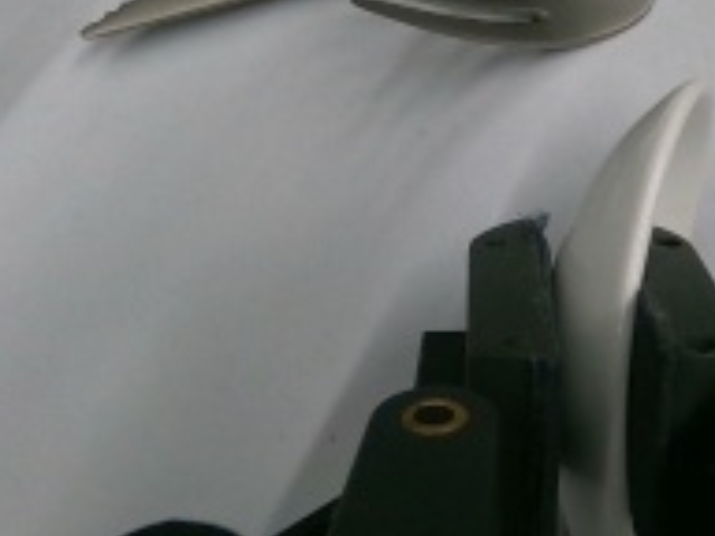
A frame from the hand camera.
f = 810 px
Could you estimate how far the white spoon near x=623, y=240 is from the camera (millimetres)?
Approximately 91 mm.
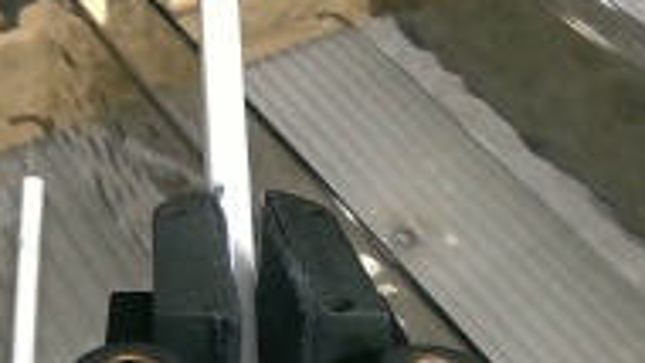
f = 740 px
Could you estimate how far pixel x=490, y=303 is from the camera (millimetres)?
Approximately 308 mm.
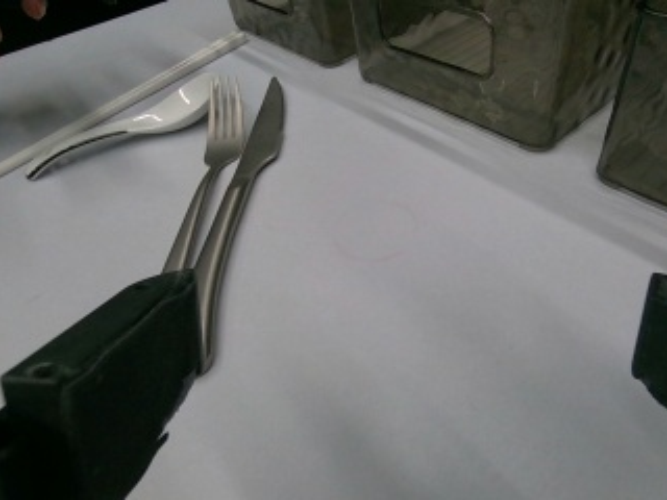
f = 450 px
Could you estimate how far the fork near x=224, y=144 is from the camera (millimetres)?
Approximately 282 mm.
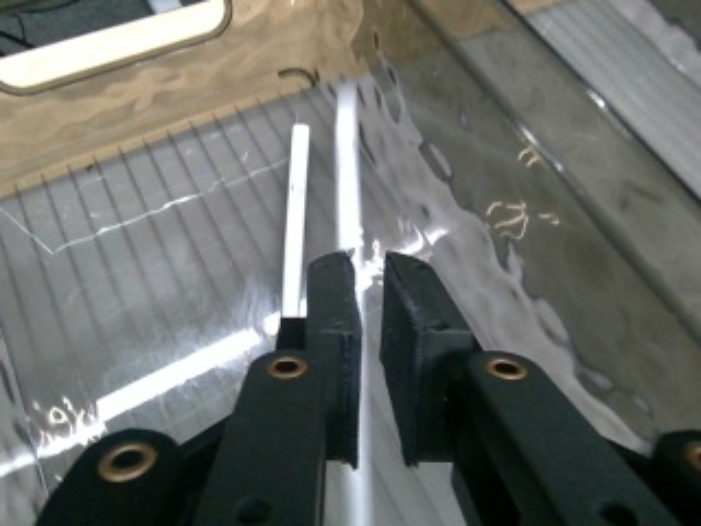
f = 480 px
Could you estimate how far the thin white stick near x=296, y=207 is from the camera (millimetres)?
Approximately 182 mm.
